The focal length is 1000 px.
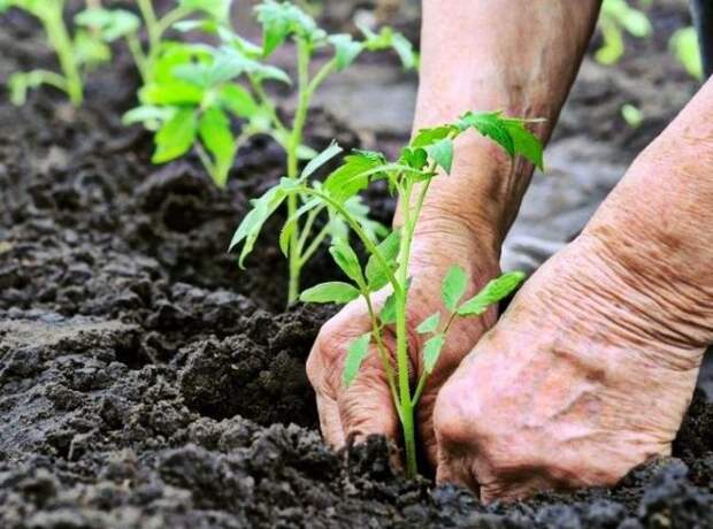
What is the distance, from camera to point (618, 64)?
183 inches

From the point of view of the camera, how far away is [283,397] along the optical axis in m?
1.71

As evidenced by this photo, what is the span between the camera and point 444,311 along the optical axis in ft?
5.37

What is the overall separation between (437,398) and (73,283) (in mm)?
1101

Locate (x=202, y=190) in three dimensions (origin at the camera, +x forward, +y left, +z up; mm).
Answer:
(2754, 424, 205)

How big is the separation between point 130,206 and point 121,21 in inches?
38.1

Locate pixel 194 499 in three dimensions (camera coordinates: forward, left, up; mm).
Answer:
(1215, 197, -286)

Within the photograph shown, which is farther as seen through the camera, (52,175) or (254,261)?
(52,175)

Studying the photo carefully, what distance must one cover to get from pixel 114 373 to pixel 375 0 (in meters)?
3.91

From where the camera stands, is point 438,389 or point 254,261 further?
point 254,261

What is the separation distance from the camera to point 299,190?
1.34 m

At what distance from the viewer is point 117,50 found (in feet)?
15.0

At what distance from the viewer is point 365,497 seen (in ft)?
4.49

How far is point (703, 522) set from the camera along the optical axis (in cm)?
119

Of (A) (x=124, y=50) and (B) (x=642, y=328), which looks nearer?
(B) (x=642, y=328)

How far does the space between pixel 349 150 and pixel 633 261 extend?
1634 millimetres

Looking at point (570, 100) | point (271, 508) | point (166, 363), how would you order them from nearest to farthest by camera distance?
point (271, 508) → point (166, 363) → point (570, 100)

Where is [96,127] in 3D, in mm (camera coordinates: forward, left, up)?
(3633, 948, 500)

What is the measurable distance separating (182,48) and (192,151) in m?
0.61

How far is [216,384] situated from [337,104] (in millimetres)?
2618

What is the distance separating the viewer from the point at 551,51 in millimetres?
2041

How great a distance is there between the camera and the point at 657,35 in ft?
16.8

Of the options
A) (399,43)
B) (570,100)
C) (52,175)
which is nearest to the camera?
(399,43)
